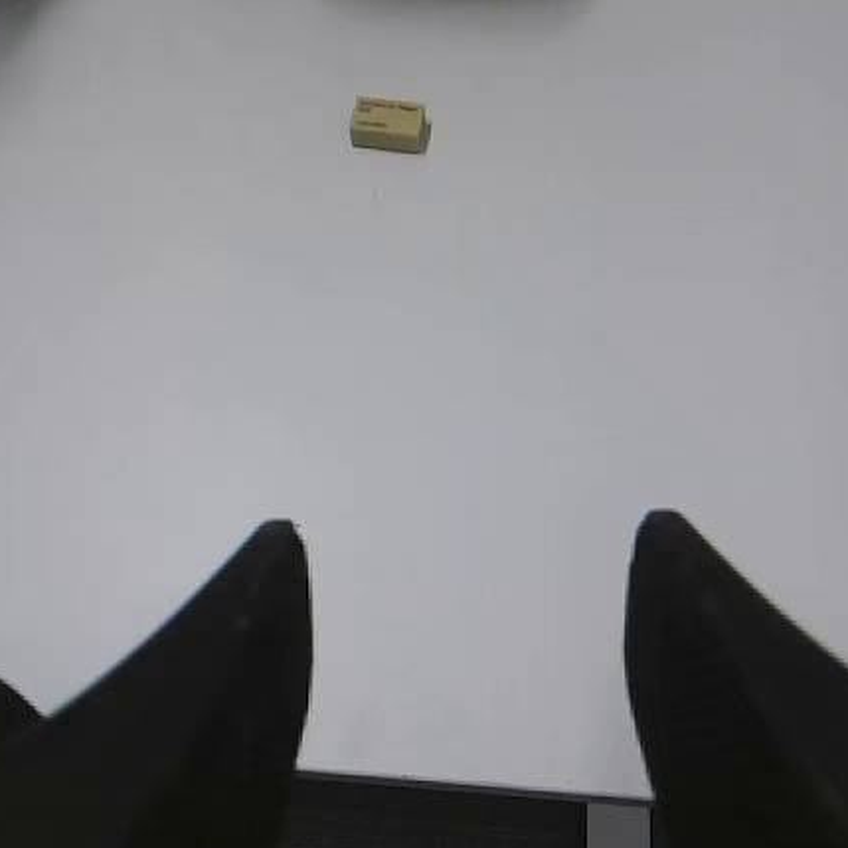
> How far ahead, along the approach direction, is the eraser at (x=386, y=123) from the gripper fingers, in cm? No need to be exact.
35 cm.
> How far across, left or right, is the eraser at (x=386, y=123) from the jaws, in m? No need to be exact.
0.03 m to the left.
